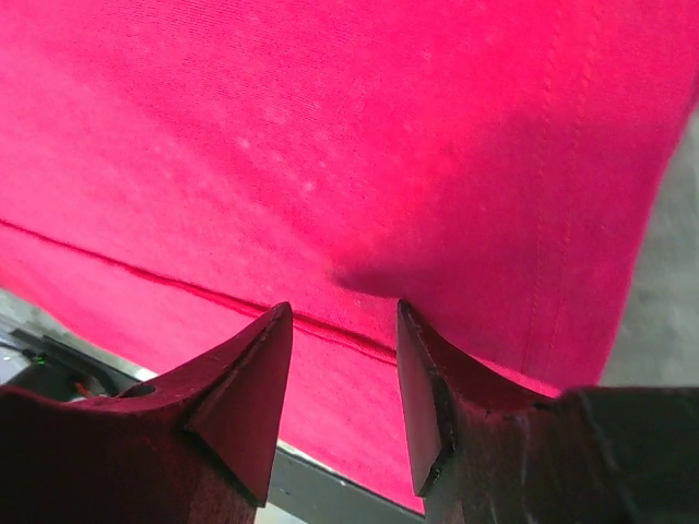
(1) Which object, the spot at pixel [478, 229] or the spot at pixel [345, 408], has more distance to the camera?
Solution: My answer is the spot at pixel [345, 408].
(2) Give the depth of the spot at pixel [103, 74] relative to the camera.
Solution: Looks like 15.5 cm.
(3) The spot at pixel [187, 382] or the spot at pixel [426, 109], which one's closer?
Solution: The spot at pixel [187, 382], I think.
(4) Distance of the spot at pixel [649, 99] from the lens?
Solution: Roughly 8.0 cm from the viewpoint.
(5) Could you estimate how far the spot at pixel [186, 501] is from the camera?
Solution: It's about 6.7 cm away.
